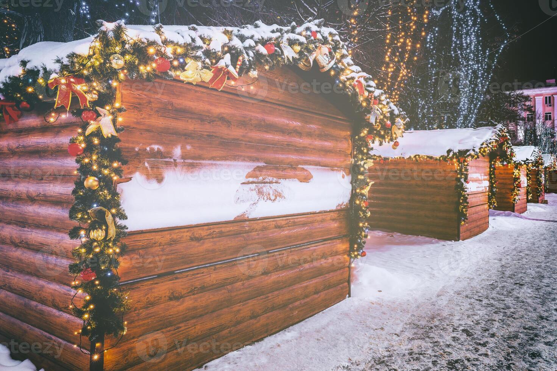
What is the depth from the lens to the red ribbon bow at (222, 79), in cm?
290.4
